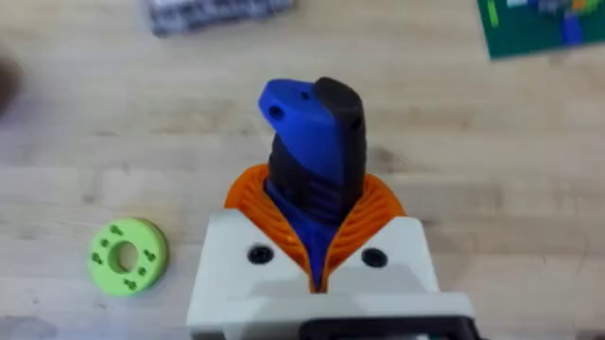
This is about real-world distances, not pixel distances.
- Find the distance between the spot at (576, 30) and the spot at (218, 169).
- 473 millimeters
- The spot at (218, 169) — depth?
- 438 millimeters
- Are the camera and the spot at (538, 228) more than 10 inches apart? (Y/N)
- Y
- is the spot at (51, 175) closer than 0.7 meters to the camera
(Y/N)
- Y
